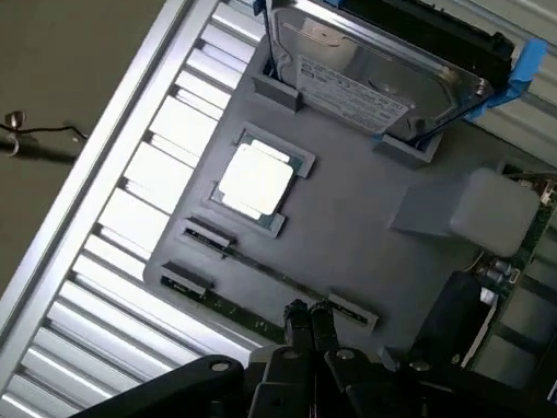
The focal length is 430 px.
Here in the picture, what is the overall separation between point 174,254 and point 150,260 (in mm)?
19

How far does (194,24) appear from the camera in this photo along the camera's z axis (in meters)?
0.32

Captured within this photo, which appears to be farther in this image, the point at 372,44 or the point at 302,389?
the point at 372,44

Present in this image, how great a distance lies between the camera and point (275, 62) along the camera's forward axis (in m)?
0.25

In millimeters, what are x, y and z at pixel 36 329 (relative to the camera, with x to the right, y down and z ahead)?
(-182, 91, 321)

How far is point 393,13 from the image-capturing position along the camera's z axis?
0.16 metres

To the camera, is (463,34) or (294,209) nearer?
(463,34)

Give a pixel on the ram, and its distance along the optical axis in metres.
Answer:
[238,314], 0.293 metres

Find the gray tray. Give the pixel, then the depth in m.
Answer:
(363, 208), 0.305 m

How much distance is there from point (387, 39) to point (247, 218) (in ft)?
0.54

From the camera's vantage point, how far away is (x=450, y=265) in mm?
303

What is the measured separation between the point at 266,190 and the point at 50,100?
967 millimetres

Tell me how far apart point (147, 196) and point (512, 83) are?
252mm

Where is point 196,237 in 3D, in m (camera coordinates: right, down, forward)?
(-0.054, 0.019, 0.284)

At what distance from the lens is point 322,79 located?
0.23 metres

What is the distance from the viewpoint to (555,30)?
0.31m

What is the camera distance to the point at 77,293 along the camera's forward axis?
12.62 inches

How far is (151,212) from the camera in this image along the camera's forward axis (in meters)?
0.32
